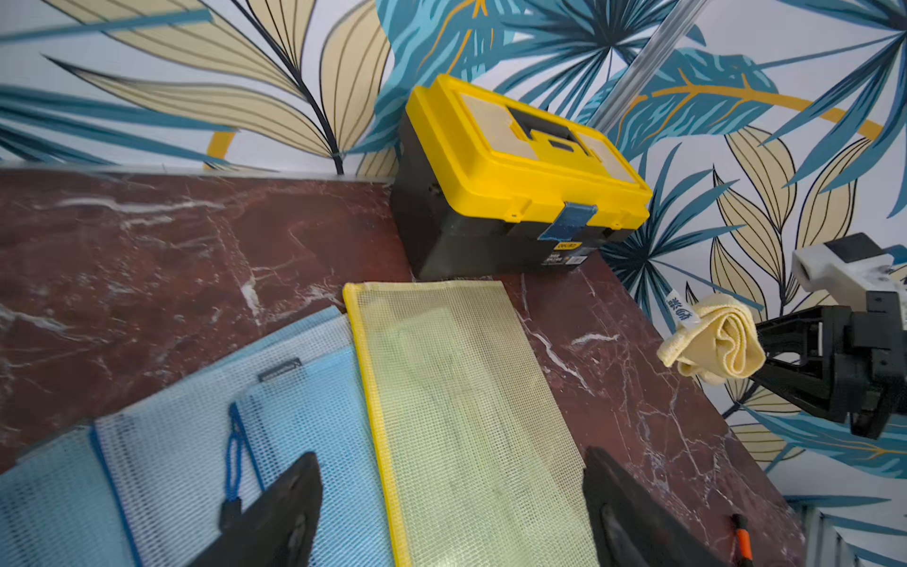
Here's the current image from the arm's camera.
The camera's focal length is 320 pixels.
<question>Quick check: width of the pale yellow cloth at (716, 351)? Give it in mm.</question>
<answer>approximately 58 millimeters</answer>
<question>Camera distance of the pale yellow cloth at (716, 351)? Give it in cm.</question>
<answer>approximately 25 centimeters</answer>
